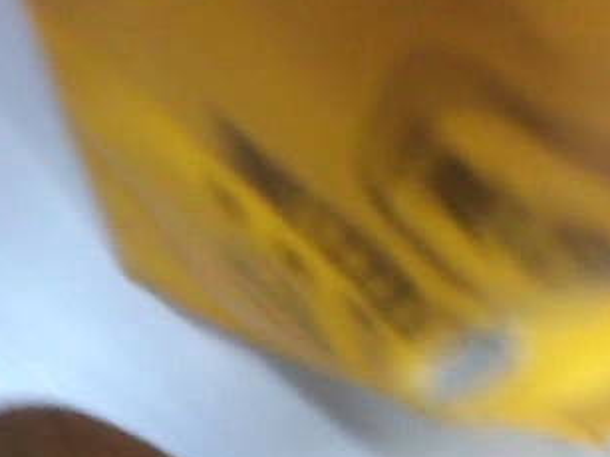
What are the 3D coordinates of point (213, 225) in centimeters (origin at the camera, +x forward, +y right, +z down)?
(9.3, -0.9, 0.0)

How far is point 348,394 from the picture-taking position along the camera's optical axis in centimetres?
16.5

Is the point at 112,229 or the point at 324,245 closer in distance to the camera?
the point at 324,245

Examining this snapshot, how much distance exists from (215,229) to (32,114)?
9.9cm

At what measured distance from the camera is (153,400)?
0.532 feet

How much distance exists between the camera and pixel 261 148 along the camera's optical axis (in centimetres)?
7.4

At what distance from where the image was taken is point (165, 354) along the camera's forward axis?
0.165 metres

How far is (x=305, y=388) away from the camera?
0.540ft

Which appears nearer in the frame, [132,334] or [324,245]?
[324,245]

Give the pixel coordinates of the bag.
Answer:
(434,126)

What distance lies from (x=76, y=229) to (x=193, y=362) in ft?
0.114

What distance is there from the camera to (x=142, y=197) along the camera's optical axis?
10.6 cm

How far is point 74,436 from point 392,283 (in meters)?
0.066

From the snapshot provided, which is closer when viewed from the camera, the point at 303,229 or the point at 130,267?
the point at 303,229

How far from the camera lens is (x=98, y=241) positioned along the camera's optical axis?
172 mm

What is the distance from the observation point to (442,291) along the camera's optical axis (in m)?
0.078

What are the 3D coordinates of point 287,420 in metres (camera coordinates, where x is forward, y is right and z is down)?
(0.163, -0.003, 0.035)

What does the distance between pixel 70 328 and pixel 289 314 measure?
0.251 ft
